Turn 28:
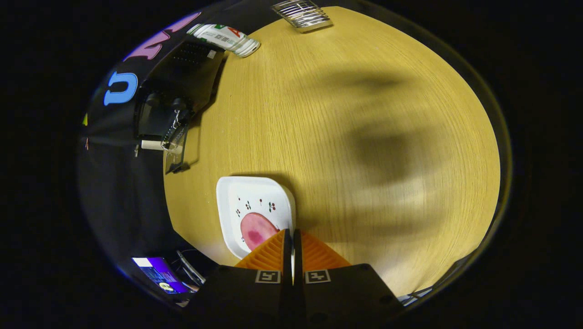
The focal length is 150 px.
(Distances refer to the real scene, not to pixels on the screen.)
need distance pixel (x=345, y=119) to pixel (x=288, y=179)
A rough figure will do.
4 in
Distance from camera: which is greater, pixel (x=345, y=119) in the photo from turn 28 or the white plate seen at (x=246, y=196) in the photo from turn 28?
the white plate seen at (x=246, y=196) in the photo from turn 28
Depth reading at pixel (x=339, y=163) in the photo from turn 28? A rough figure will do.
6 in
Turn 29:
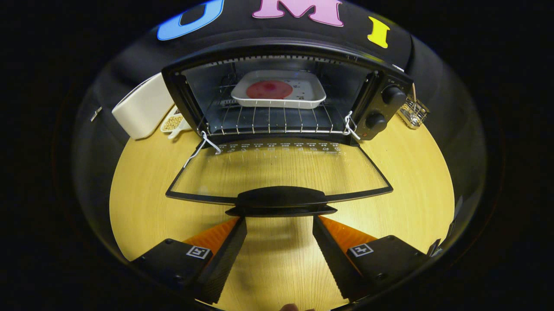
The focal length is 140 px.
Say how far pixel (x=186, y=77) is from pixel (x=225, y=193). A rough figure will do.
8 in
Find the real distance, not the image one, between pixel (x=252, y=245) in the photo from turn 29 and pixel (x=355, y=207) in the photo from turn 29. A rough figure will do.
7 in
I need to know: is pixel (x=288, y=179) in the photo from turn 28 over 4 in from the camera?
yep
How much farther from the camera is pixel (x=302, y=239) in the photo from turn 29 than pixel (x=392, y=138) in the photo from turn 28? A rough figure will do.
2 in
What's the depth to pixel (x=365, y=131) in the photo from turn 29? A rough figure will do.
9 in
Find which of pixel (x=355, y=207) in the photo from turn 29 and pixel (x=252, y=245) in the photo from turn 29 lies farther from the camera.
pixel (x=355, y=207) in the photo from turn 29
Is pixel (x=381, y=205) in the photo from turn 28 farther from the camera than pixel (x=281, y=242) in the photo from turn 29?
nope
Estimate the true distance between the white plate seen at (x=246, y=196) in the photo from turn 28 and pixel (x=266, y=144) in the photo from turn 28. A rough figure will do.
3 in
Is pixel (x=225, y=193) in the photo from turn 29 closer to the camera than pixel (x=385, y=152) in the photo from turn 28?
nope
